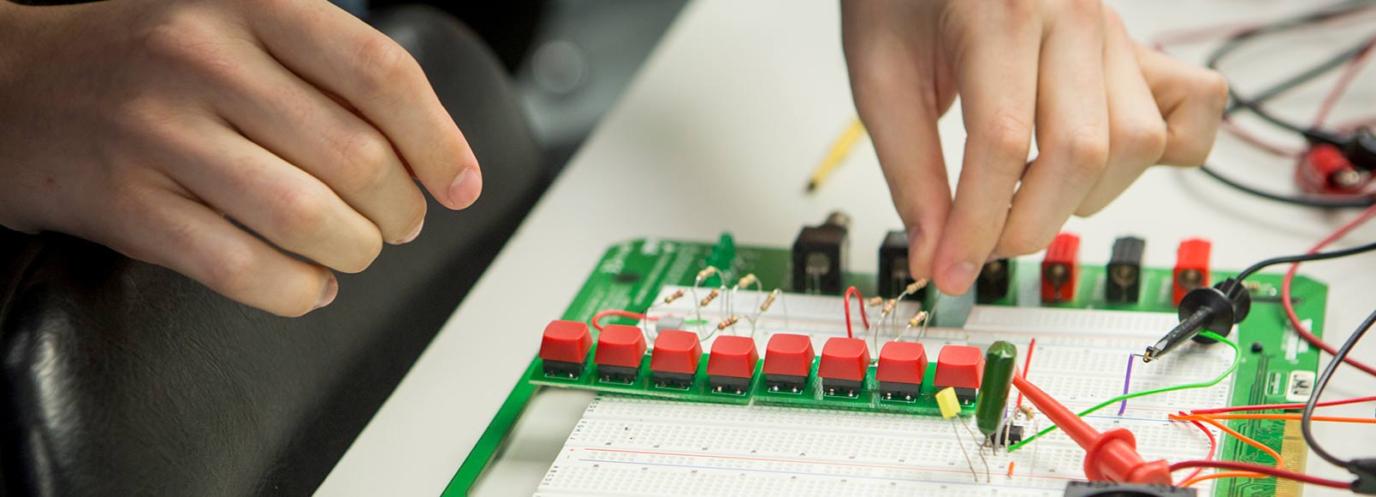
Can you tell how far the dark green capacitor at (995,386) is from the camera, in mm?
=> From the lens, the dark green capacitor at (995,386) is about 417 mm away.
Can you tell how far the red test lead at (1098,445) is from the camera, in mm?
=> From the lens, the red test lead at (1098,445) is about 412 mm away.
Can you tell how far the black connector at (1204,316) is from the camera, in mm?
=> From the lens, the black connector at (1204,316) is about 462 mm away.
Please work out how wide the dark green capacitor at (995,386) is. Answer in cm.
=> The physical width of the dark green capacitor at (995,386) comes out to 0.8 cm.
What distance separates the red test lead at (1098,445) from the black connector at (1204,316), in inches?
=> Going straight from the red test lead at (1098,445) to the black connector at (1204,316) covers 2.8 in.
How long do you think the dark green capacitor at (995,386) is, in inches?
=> Taking its longest dimension, the dark green capacitor at (995,386) measures about 0.9 in.
